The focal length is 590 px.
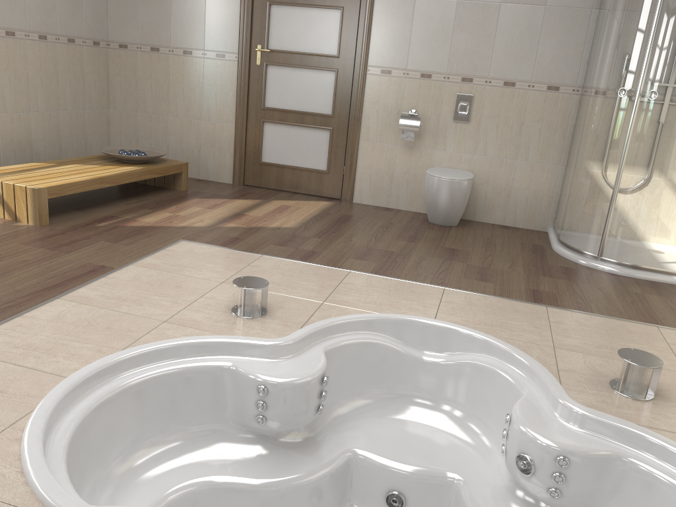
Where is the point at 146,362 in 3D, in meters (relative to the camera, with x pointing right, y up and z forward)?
(-0.67, -0.38, 2.04)

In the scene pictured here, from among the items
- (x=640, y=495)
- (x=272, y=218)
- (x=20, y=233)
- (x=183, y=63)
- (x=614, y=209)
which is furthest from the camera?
(x=183, y=63)

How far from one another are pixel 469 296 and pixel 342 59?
7.97 ft

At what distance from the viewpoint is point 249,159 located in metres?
4.94

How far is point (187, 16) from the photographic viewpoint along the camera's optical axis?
475cm

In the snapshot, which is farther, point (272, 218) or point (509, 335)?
point (272, 218)

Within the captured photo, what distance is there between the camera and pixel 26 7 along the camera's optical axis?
412 cm

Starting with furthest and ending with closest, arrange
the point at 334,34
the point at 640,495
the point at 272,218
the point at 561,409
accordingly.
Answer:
the point at 334,34 > the point at 272,218 > the point at 561,409 > the point at 640,495

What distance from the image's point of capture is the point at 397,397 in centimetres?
255

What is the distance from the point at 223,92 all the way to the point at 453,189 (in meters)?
2.11

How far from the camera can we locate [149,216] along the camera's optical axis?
3.77 m

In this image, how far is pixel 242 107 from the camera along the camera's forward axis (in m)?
4.81

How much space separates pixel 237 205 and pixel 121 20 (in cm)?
204

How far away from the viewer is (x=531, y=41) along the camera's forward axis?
412 centimetres

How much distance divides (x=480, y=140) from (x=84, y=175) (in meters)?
2.78

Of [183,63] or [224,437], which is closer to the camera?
[224,437]

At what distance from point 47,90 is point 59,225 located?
161 cm

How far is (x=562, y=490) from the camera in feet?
6.11

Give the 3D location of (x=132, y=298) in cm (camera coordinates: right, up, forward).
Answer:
(-87, -19, 249)

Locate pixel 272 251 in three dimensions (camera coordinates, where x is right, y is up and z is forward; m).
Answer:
(-0.37, 0.01, 3.29)

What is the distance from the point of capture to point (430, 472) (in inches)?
86.5

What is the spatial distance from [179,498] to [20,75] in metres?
3.48

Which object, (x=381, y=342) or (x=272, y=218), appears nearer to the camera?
(x=381, y=342)
